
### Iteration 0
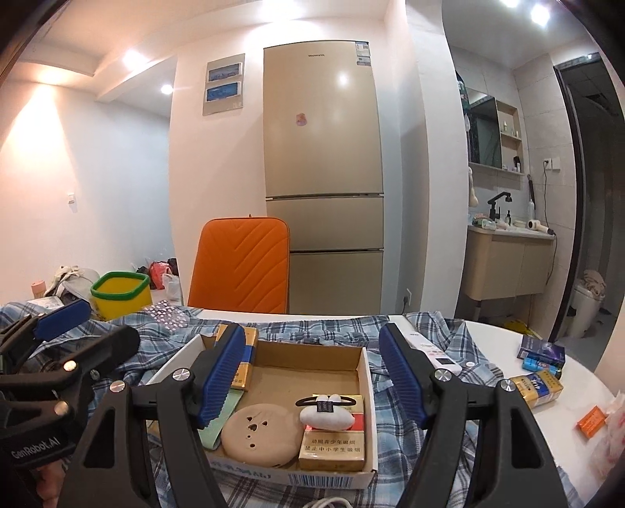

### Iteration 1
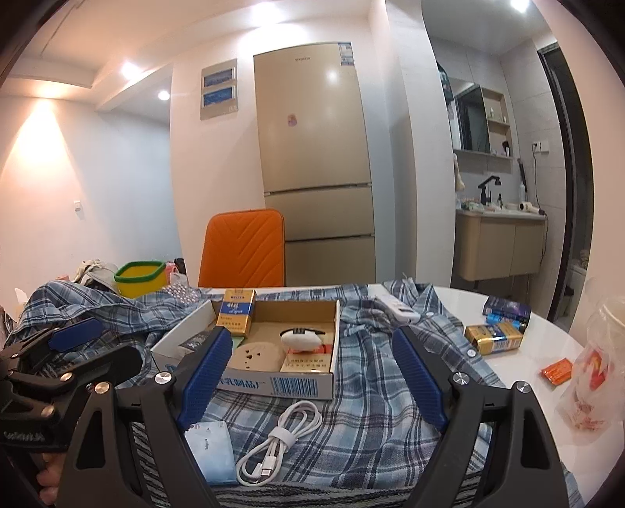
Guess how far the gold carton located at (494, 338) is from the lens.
24.7 cm

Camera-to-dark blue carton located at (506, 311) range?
31.3 cm

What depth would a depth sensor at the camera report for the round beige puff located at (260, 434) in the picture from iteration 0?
18.3 cm

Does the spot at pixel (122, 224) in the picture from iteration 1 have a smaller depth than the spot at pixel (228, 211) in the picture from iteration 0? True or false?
false

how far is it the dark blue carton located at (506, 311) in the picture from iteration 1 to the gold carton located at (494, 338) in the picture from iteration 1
11.4 cm

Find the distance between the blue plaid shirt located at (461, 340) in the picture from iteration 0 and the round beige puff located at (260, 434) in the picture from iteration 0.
31.1 cm

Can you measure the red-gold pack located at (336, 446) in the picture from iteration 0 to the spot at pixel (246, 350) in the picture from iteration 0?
16.7 cm

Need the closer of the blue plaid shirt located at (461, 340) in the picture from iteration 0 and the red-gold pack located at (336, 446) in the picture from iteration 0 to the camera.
the red-gold pack

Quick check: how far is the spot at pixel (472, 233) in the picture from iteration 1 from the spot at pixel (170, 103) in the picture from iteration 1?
242.6 cm

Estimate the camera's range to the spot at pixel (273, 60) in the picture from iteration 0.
83.0 cm

